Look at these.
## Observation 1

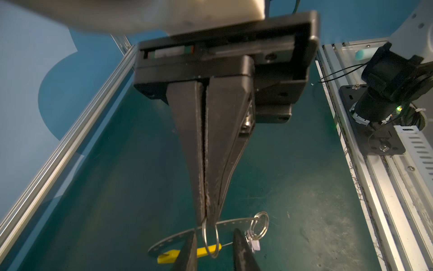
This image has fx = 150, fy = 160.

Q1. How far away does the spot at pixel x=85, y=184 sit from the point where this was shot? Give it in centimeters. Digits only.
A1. 41.7

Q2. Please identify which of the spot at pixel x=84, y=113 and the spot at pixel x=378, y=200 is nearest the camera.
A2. spot at pixel x=378, y=200

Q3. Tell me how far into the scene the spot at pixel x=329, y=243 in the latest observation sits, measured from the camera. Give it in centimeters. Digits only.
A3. 25.7

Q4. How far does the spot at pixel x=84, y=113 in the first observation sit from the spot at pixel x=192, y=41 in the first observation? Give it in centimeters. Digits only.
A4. 52.5

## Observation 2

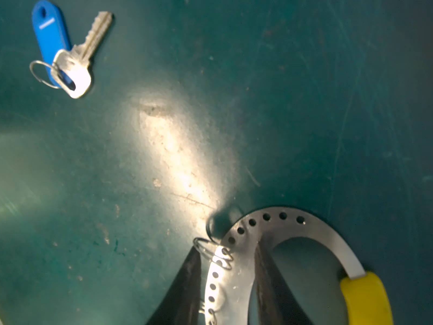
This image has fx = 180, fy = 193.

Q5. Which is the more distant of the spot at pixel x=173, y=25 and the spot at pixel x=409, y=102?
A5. spot at pixel x=173, y=25

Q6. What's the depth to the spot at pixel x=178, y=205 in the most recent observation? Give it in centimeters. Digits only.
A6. 11.1

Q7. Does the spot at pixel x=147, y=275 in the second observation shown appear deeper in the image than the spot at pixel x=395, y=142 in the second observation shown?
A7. yes

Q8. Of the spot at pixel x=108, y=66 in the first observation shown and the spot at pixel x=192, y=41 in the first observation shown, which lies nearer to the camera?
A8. spot at pixel x=192, y=41 in the first observation shown

